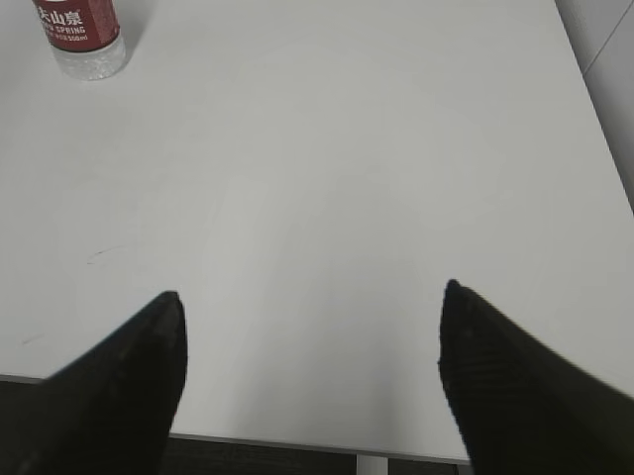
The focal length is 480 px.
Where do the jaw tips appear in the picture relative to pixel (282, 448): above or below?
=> The jaw tips appear above pixel (282, 448) in the picture.
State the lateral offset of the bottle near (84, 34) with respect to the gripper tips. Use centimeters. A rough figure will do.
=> Approximately 20 cm left.
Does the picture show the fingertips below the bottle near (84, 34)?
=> Yes.
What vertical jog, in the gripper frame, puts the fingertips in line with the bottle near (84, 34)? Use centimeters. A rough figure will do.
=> Go 4 cm up.
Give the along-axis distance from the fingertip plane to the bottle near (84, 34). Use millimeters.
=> The bottle near (84, 34) is 369 mm ahead.
